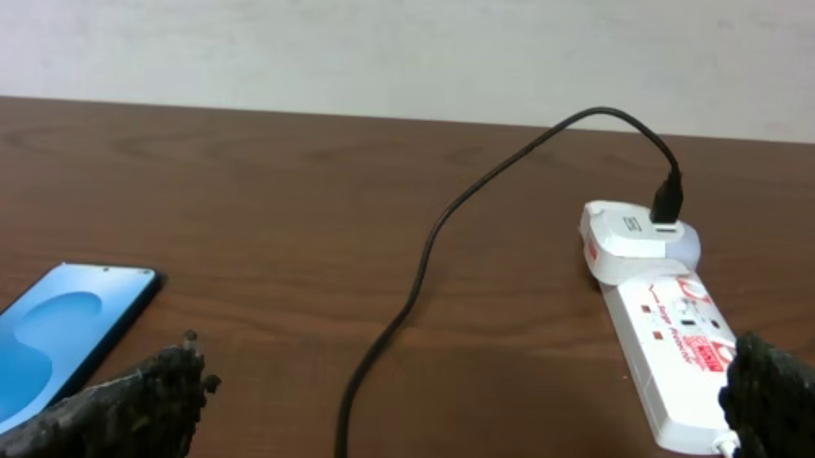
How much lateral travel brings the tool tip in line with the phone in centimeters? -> 22.9 centimetres left
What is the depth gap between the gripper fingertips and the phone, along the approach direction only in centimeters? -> 14.5 centimetres
